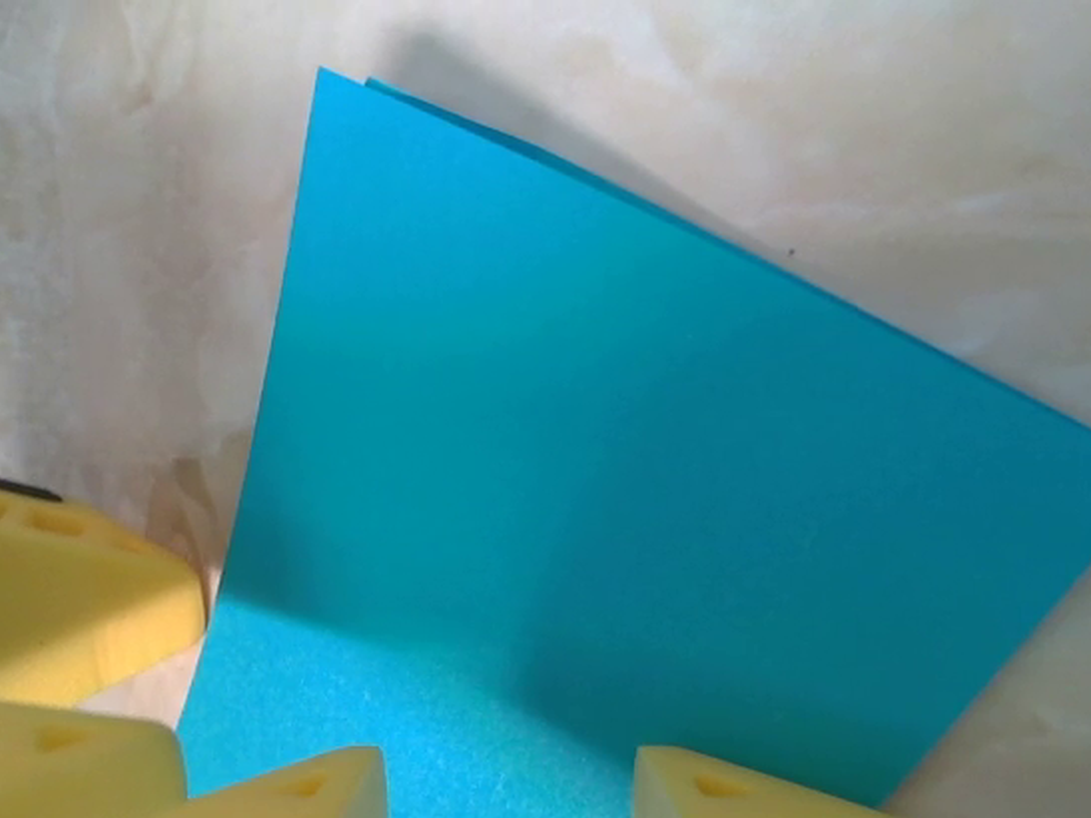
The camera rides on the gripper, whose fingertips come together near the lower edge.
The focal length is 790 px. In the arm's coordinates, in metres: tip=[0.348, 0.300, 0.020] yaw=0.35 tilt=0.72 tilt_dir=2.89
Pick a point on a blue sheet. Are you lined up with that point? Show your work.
Blue sheet: pixel (667, 459)
Going straight down, the gripper lands at: (551, 759)
Gap right in the image ≈ 0.017 m
Gap up in the image ≈ 0.038 m
Image right, in the arm's axes = (cos(yaw), sin(yaw)) = (cos(0.35), sin(0.35)) = (0.939, 0.343)
Image up, in the arm's axes = (-sin(yaw), cos(yaw)) = (-0.343, 0.939)
Move = gap right × image right + gap up × image up = 0.017 × (0.939, 0.343) + 0.038 × (-0.343, 0.939) = (0.003, 0.042) m
New position = tip + move = (0.348, 0.300) + (0.003, 0.042) = (0.351, 0.342) m
Length of the move = √(0.003² + 0.042²) = 0.042 m
Lined up (within 0.02 m)? 0.042 ≥ 0.02, so no
